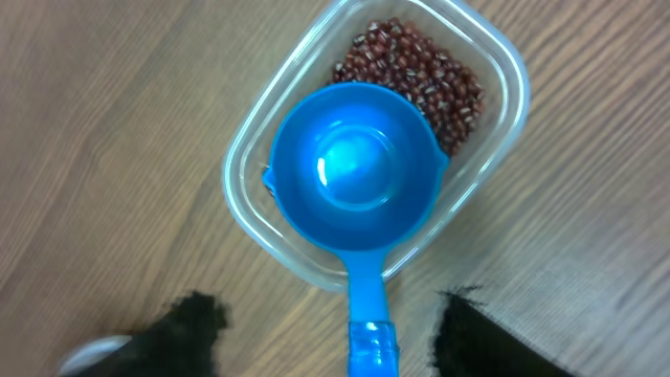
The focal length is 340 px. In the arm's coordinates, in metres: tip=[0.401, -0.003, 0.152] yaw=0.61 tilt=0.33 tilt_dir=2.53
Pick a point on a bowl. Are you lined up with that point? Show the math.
Bowl: at (459, 29)
Spot straight below the gripper: (351, 233)
Error right in the image ≈ 0.053 m
Error up in the image ≈ 0.103 m
Image right, in the arm's axes = (cos(yaw), sin(yaw)) = (cos(0.61), sin(0.61)) = (0.820, 0.573)
Image up, in the arm's axes = (-sin(yaw), cos(yaw)) = (-0.573, 0.820)
Move = error right · image right + error up · image up = 0.053 · (0.820, 0.573) + 0.103 · (-0.573, 0.820) = (-0.016, 0.115) m
Target = tip + move = (0.401, -0.003) + (-0.016, 0.115) = (0.385, 0.112) m
Distance to move = √((-0.016)² + 0.115²) = 0.116 m
Lined up (within 0.02 m)? 0.116 ≥ 0.02, so no
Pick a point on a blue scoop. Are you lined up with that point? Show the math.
Blue scoop: at (352, 177)
Spot straight below the gripper: (351, 233)
Error right in the image ≈ -0.001 m
Error up in the image ≈ 0.028 m
Image right, in the arm's axes = (cos(yaw), sin(yaw)) = (cos(0.61), sin(0.61)) = (0.820, 0.573)
Image up, in the arm's axes = (-sin(yaw), cos(yaw)) = (-0.573, 0.820)
Move = error right · image right + error up · image up = -0.001 · (0.820, 0.573) + 0.028 · (-0.573, 0.820) = (-0.017, 0.022) m
Target = tip + move = (0.401, -0.003) + (-0.017, 0.022) = (0.384, 0.019) m
Distance to move = √((-0.017)² + 0.022²) = 0.028 m
Lined up (within 0.02 m)? 0.028 ≥ 0.02, so no
